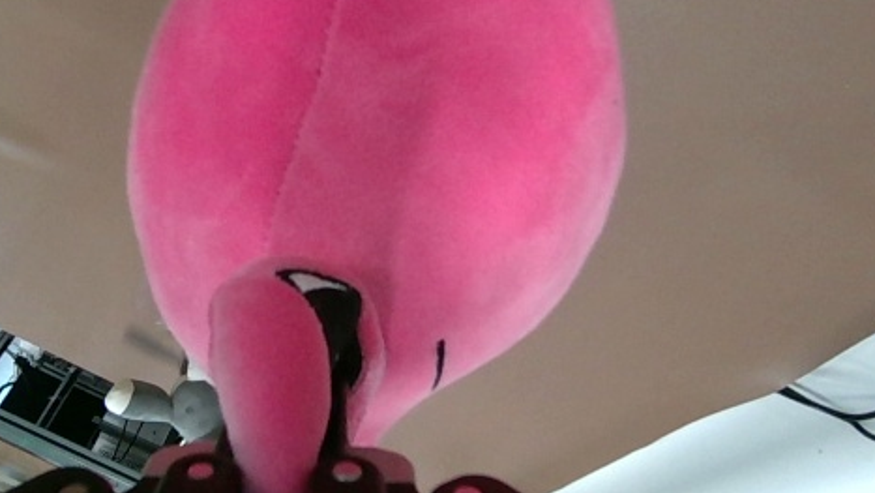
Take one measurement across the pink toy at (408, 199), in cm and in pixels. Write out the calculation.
Real span ~ 12.6 cm
Opposite edges: (148, 273), (622, 140)
Span in the image = sqrt((622 - 148)**2 + (273 - 140)**2) = 492 px
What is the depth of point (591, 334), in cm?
78.5
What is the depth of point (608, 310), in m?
0.751
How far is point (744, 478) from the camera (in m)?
0.898
